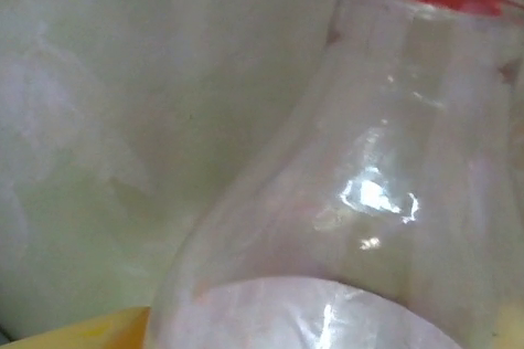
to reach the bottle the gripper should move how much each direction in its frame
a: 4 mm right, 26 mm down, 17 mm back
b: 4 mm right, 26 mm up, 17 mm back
b: 4 mm right, 26 mm up, 17 mm back
